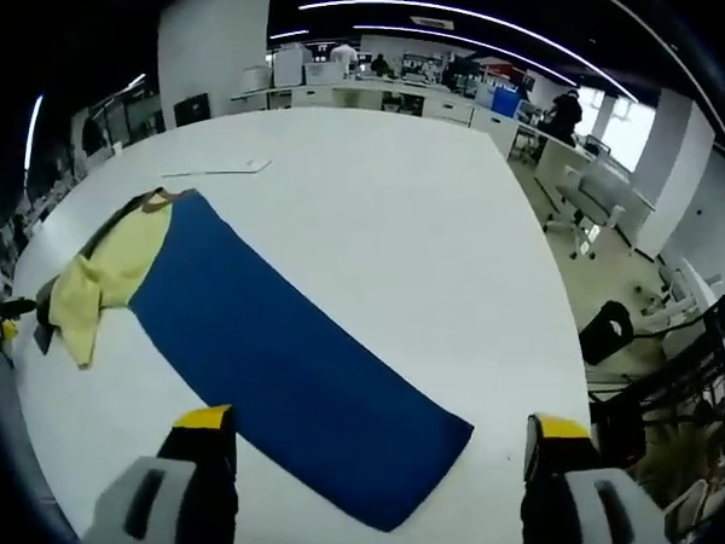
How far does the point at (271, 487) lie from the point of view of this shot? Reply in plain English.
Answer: Somewhere near 9.9 cm.
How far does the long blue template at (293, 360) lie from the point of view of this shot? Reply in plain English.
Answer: Somewhere near 15.7 cm.
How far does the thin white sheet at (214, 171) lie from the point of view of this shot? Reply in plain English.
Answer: Somewhere near 39.0 cm.
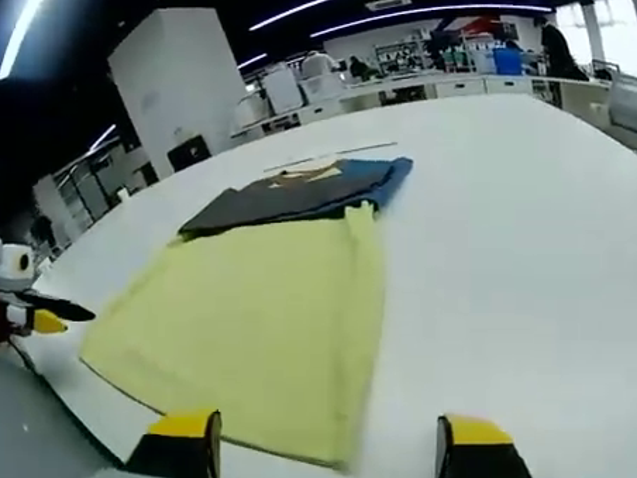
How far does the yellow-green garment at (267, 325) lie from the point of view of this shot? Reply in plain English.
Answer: Somewhere near 20.3 cm.
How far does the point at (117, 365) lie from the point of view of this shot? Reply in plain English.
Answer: Somewhere near 21.4 cm.
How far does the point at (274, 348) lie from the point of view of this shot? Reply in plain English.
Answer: Somewhere near 18.1 cm.
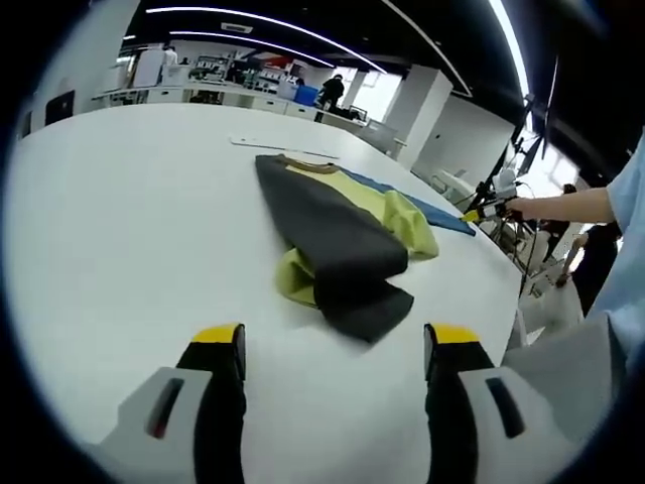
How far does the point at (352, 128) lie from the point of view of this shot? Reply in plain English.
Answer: Somewhere near 273.4 cm.
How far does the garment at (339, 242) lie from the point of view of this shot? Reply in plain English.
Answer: Somewhere near 18.6 cm.
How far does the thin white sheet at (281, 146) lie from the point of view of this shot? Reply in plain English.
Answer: Somewhere near 47.0 cm.
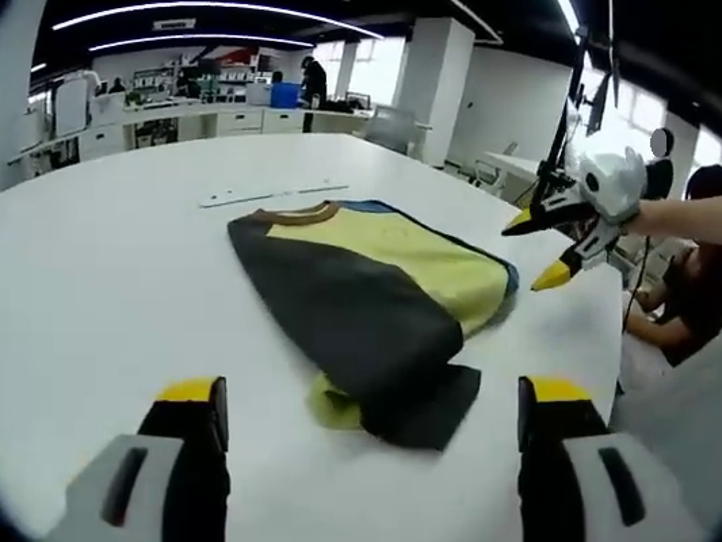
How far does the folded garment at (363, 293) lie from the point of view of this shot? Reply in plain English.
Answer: Somewhere near 24.7 cm.
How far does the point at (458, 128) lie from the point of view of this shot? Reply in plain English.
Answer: Somewhere near 452.3 cm.
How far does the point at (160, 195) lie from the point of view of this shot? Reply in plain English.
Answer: Somewhere near 41.0 cm.
